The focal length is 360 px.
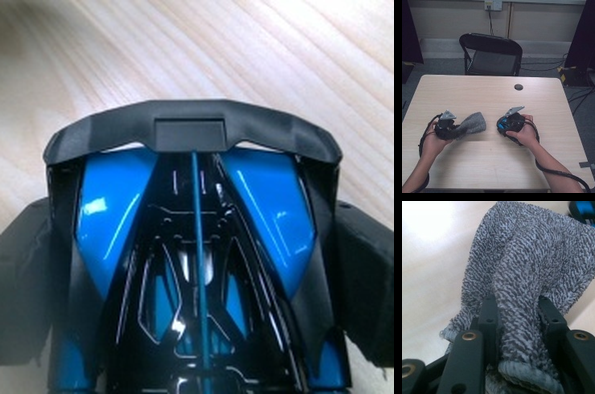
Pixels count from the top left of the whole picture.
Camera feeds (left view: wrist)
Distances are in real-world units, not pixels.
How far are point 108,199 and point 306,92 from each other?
0.097 metres

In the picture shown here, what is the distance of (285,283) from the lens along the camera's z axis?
0.229 ft

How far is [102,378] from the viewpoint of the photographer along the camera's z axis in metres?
0.064

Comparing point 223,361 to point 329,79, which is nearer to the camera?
point 223,361

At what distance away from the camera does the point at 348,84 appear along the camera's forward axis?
0.468 ft

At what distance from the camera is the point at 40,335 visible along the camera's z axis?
0.067 meters

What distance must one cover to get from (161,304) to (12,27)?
13.4 cm

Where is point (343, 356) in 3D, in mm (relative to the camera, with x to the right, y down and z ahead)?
(27, 30, 70)

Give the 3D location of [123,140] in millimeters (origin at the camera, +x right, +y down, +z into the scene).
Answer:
(-16, -12, 75)

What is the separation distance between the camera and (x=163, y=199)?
7.4 centimetres

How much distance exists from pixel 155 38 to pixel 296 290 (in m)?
0.115

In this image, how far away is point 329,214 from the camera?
78 millimetres

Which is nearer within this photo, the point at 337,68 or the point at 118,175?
the point at 118,175

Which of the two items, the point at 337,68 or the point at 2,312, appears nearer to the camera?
the point at 2,312

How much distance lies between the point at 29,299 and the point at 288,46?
134 millimetres

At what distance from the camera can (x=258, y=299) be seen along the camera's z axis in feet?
0.228

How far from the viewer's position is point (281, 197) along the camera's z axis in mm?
74
